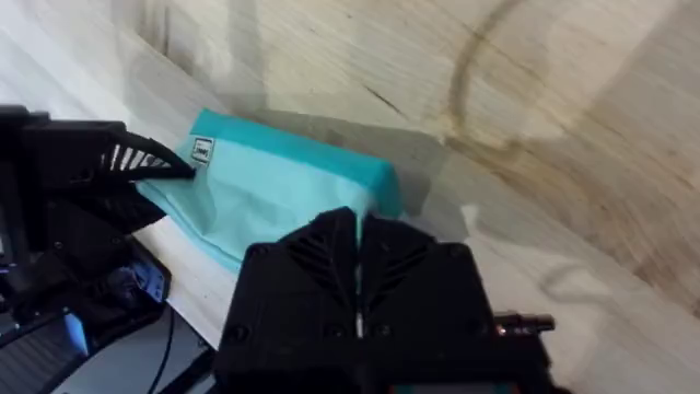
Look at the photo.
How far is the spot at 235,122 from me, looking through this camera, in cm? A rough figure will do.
31 cm
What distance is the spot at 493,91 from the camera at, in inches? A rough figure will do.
9 in
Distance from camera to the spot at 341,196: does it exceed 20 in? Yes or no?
No
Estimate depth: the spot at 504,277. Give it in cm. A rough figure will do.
28 cm
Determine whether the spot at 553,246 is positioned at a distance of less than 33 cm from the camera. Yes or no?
Yes
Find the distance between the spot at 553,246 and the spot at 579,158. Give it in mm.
60 mm
